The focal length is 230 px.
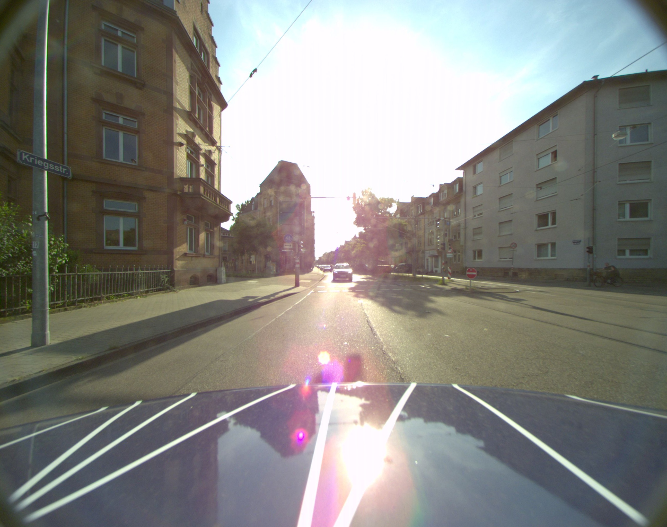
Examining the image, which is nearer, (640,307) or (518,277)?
(640,307)

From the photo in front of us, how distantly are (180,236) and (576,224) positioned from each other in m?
28.6

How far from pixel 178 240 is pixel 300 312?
7.84 m

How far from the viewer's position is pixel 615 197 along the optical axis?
18.1m

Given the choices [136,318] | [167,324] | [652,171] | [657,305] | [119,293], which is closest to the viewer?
[167,324]

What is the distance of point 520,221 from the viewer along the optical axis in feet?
80.3

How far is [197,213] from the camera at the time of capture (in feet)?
42.6

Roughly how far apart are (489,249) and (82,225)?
115 ft

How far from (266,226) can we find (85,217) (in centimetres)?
1876

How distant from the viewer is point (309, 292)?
13520 millimetres

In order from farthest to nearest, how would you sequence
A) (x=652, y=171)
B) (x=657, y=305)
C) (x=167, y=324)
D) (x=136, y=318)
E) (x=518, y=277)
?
(x=518, y=277), (x=652, y=171), (x=657, y=305), (x=136, y=318), (x=167, y=324)

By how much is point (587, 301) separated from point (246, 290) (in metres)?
15.5

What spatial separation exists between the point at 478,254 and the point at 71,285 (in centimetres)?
3894

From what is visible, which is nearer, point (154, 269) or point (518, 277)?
point (154, 269)

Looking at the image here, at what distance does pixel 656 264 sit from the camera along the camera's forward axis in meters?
17.5

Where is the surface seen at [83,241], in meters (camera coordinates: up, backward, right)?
(0.98, -9.27, -9.94)

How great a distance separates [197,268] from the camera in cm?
1336

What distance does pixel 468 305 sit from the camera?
8.78 meters

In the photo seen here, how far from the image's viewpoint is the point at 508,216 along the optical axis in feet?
85.0

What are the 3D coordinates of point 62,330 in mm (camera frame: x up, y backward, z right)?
(-1424, -5204, -6039)

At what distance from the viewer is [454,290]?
13.2 metres

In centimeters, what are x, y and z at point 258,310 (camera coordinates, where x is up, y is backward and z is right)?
(-158, -839, -272)

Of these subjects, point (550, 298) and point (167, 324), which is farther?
point (550, 298)
